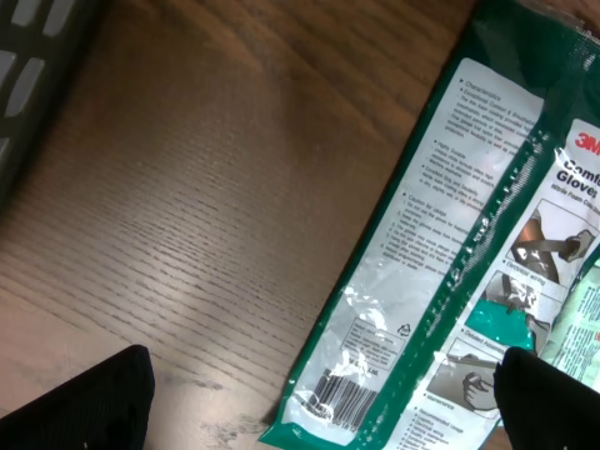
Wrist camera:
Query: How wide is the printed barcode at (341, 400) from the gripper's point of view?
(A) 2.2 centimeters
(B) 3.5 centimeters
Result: B
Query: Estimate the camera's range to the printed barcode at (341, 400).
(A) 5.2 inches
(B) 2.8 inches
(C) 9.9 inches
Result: C
